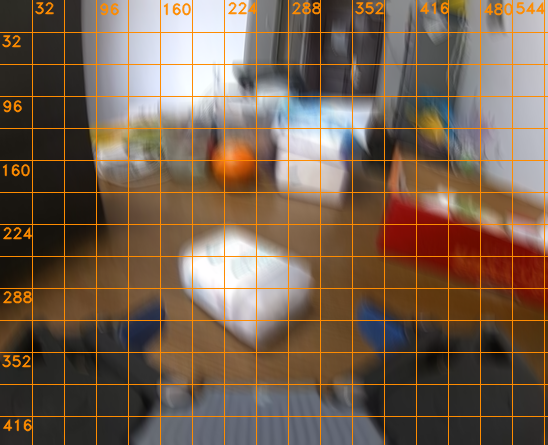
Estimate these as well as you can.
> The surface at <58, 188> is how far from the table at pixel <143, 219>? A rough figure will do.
0.11 metres.
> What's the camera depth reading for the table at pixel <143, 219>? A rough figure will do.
0.34 metres.
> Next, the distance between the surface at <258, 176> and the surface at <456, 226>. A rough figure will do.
0.31 metres.
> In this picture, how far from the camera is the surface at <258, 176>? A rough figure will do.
0.48 metres.
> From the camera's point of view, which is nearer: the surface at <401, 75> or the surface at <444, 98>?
The surface at <444, 98>.
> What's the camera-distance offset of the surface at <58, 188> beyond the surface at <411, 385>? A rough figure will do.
0.19 metres.
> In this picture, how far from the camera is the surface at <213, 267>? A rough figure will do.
0.21 metres.
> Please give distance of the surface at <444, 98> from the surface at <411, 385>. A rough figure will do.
3.14 metres.
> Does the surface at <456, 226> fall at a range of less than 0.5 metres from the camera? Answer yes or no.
Yes.
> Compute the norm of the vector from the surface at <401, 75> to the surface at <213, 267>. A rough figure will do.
4.71 metres.
